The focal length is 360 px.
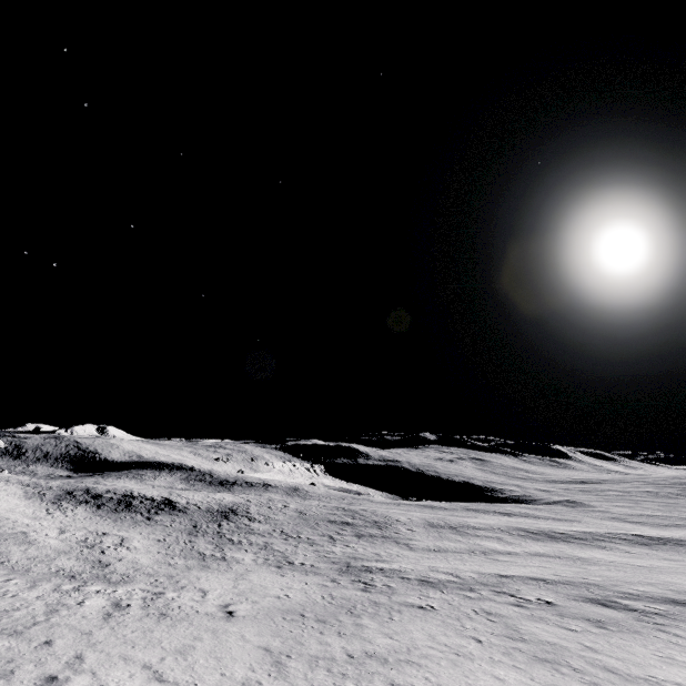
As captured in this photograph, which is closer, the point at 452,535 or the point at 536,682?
the point at 536,682

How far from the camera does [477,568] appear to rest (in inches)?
987

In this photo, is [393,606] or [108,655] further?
[393,606]

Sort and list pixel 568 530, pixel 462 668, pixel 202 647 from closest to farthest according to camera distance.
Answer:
pixel 462 668, pixel 202 647, pixel 568 530

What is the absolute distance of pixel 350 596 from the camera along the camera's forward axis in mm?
17310

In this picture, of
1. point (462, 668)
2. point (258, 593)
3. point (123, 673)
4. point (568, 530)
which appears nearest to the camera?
point (123, 673)

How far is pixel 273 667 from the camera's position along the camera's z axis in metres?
9.66

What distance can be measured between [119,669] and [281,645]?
178 inches

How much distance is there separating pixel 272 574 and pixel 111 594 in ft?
29.7

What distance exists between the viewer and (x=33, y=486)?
4924 cm

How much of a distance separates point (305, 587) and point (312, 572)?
467 cm

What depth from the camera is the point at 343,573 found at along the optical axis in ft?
75.6

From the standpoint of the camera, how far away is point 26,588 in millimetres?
17239

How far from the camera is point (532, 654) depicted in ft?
35.9

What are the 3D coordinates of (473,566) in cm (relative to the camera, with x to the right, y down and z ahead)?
(945, 1640, 2595)

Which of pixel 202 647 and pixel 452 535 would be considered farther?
pixel 452 535

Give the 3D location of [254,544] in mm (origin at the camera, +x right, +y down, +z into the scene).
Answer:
(-8177, 18795, 32759)

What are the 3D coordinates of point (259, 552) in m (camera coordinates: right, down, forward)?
(-7.13, 17.92, 30.09)

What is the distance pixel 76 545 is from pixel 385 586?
83.8 feet

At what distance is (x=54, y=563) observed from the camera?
76.5ft

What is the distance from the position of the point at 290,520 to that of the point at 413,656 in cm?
3799

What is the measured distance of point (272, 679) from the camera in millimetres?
8963

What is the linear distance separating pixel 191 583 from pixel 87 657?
11872 mm
